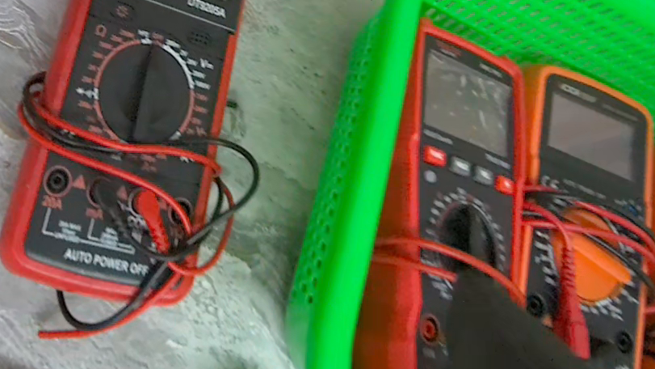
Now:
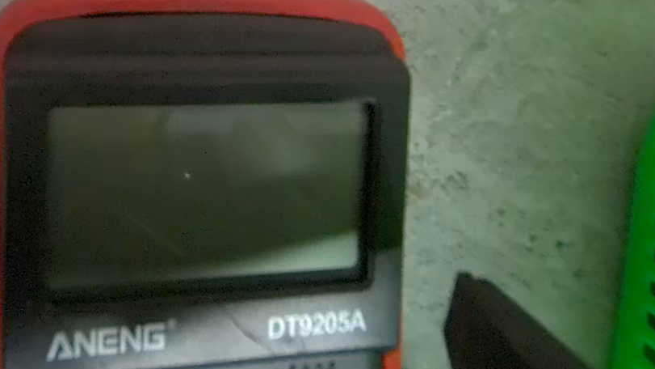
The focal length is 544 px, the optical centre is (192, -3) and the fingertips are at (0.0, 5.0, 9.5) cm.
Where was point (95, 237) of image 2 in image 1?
out of view
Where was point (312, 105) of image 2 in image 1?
out of view
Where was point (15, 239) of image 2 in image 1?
out of view
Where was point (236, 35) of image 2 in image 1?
out of view
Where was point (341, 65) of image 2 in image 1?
out of view
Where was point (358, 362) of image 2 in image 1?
[219, 32]
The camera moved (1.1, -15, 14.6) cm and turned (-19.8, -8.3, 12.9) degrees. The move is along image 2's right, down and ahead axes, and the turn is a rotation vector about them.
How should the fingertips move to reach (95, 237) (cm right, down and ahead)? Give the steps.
In image 1: out of view, so can't triangulate
Depth by eye ≈ 9.9 cm
Right of the camera ≈ -1.8 cm
Down from the camera ≈ 4.1 cm
Offset = (right, down, depth) - fingertips = (-1.8, 4.1, 9.9) - (0.0, 5.0, 9.5) = (-1.8, -0.9, 0.4) cm
If I closed now, would that point be between the fingertips? maybe
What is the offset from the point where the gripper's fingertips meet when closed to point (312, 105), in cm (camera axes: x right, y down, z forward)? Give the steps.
In image 1: out of view, so can't triangulate
Depth by eye ≈ 10.7 cm
Right of the camera = (x - centre x) · depth / focal length = (312 - 192) · 10.7 / 544 = 2.4 cm
Down from the camera = (y - centre y) · depth / focal length = (105 - (-3)) · 10.7 / 544 = 2.1 cm
Offset = (right, down, depth) - fingertips = (2.4, 2.1, 10.7) - (0.0, 5.0, 9.5) = (2.4, -2.9, 1.2) cm
If I closed now, would that point be between the fingertips? no
